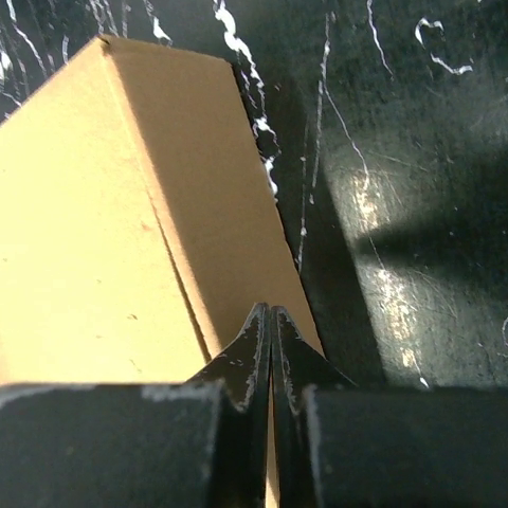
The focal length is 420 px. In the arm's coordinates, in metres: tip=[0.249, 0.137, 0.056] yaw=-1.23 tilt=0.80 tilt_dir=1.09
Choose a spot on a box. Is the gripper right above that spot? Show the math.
Box: pixel (107, 233)
Going straight down, the gripper lands at: (326, 277)
Gap right in the image: about -0.055 m
Gap up in the image: about 0.027 m
Image right, in the arm's axes = (cos(yaw), sin(yaw)) = (cos(-1.23), sin(-1.23)) = (0.334, -0.942)
Image up, in the arm's axes = (-sin(yaw), cos(yaw)) = (0.942, 0.334)
Move = gap right * image right + gap up * image up = -0.055 * (0.334, -0.942) + 0.027 * (0.942, 0.334) = (0.007, 0.061) m
Target = tip + move = (0.249, 0.137) + (0.007, 0.061) = (0.256, 0.198) m
Length of the move = sqrt(0.007^2 + 0.061^2) = 0.061 m
Lined up (within 0.02 m)? 0.061 >= 0.02, so no
